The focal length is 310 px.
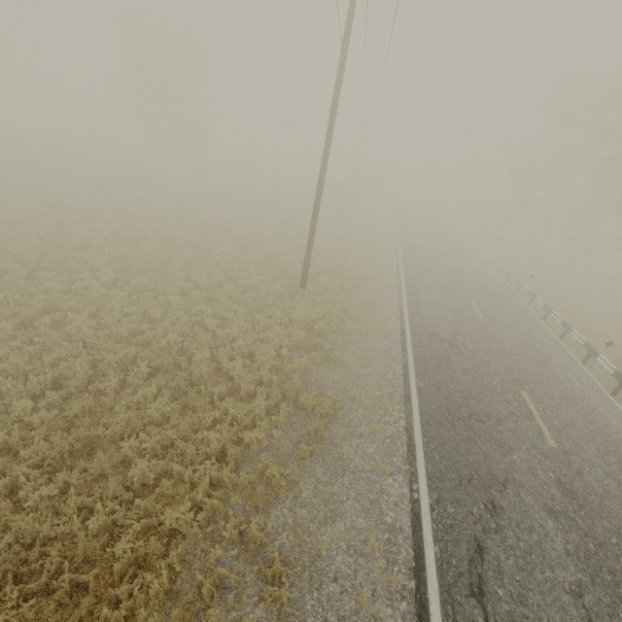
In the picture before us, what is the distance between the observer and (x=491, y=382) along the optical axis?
10.3 metres

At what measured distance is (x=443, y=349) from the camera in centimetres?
1163

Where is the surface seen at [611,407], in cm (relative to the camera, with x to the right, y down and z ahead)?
(1013, 326, 1048)

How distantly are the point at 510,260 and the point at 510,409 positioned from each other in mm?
23083

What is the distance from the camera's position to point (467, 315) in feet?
48.3

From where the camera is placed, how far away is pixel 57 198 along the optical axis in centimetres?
1859

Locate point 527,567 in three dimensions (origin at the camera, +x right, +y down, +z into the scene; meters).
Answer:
(3.84, 4.55, 5.53)

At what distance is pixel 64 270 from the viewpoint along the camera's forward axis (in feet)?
40.1

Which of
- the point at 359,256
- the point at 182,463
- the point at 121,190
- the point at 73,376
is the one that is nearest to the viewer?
the point at 182,463

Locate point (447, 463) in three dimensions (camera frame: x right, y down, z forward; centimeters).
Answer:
(317, 353, 722)

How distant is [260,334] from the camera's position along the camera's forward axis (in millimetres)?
10367

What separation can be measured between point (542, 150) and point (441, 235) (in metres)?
20.1

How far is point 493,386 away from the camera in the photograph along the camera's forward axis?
10.1 metres

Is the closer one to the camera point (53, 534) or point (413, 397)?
point (53, 534)

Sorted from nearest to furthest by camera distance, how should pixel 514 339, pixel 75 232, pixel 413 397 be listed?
1. pixel 413 397
2. pixel 514 339
3. pixel 75 232

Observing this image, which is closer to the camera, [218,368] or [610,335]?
[218,368]

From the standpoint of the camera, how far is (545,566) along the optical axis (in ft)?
18.3

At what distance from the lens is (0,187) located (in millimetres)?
17766

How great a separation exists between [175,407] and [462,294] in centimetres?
1530

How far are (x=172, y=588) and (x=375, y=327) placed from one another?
988 cm

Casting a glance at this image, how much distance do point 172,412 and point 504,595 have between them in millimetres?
7065

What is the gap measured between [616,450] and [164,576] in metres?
11.3

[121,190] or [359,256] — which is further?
[121,190]
